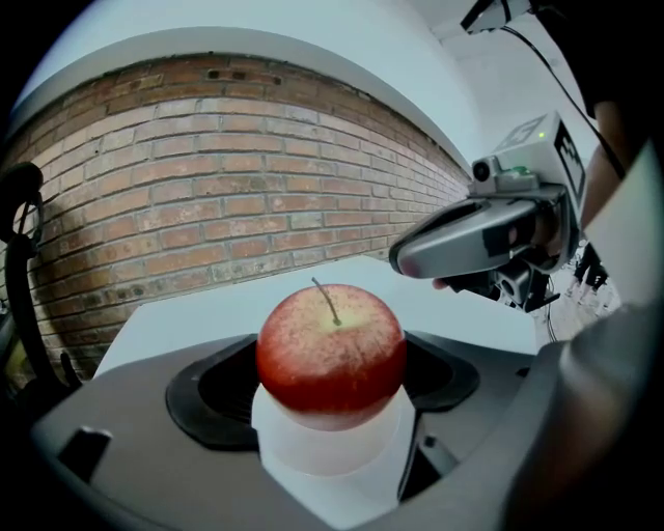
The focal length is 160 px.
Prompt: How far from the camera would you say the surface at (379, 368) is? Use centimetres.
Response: 6.6 cm.

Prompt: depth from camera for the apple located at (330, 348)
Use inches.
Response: Approximately 2.6 in.

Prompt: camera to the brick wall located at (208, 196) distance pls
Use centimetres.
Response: Estimated at 31.9 cm.

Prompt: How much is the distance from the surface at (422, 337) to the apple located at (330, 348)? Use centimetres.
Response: Estimated: 5.4 cm.

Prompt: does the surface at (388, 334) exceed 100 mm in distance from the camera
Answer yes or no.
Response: no

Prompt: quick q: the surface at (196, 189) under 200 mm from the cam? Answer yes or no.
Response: no

